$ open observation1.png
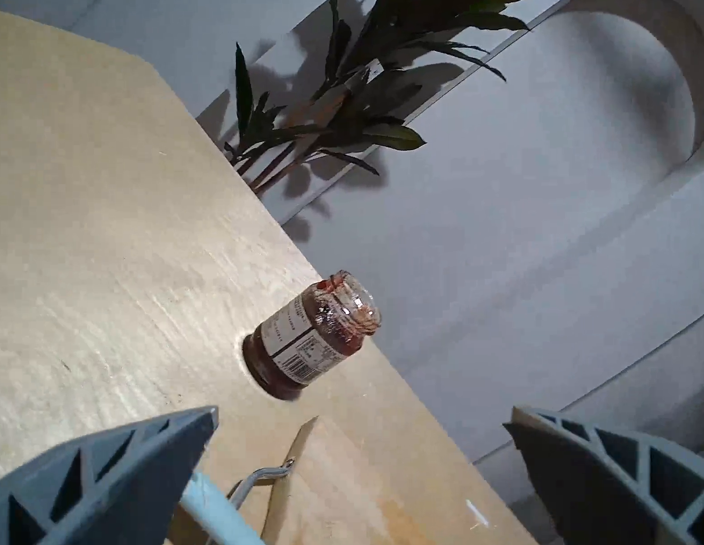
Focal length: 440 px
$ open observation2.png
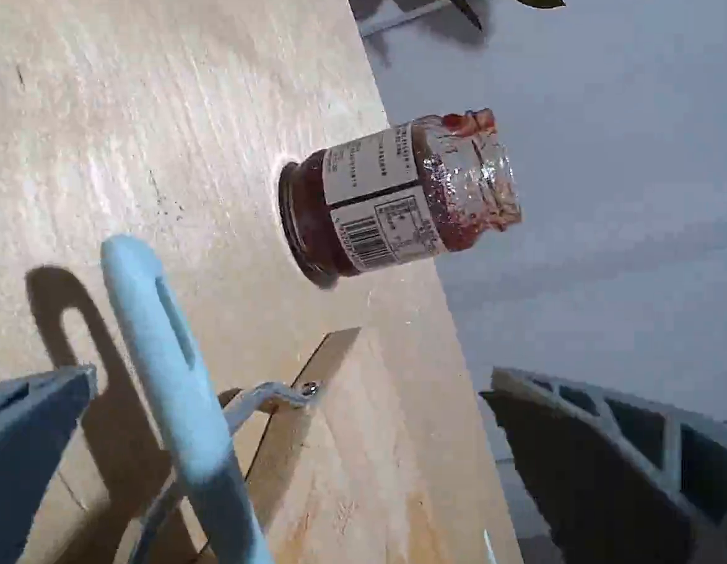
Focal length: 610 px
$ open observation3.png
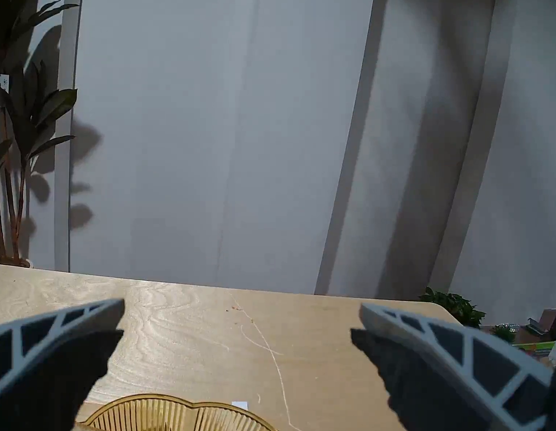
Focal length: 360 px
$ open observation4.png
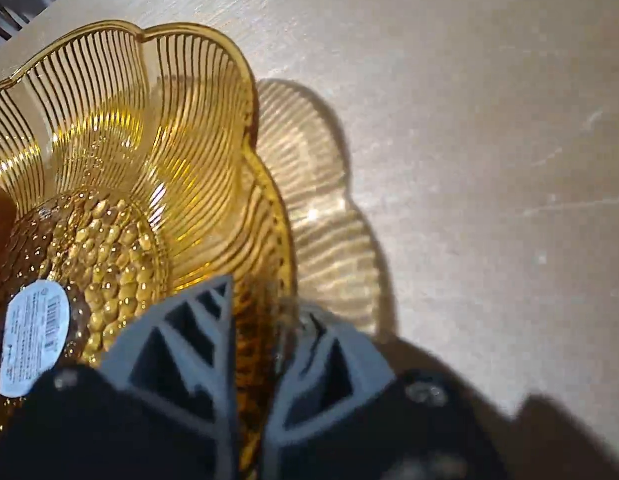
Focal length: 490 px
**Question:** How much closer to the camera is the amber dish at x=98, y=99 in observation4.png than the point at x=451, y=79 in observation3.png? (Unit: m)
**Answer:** 1.69

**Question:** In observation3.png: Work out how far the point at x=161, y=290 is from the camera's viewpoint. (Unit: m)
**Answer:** 0.48

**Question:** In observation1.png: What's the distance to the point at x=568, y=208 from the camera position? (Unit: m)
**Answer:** 1.72

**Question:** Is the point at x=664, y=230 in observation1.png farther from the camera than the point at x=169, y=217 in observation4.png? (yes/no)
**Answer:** Yes.

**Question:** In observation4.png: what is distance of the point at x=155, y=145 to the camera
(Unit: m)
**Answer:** 0.16

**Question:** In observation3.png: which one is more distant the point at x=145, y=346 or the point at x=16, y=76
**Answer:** point at x=16, y=76

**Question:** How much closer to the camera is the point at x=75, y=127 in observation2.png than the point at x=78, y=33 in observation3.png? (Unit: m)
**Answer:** 1.30

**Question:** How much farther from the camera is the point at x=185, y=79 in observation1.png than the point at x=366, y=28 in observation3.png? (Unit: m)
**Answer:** 0.26

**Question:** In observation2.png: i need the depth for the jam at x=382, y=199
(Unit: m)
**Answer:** 0.23

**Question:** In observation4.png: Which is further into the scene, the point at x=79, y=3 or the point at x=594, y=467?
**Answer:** point at x=79, y=3

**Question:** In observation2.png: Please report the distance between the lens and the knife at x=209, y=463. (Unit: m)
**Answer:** 0.13

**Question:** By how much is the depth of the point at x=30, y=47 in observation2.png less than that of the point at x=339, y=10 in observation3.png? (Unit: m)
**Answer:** 1.34

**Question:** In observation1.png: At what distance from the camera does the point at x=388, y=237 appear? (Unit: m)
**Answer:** 1.84

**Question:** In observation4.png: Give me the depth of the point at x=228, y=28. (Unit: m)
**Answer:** 0.20

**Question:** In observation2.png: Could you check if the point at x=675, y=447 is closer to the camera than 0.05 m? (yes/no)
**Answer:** No.

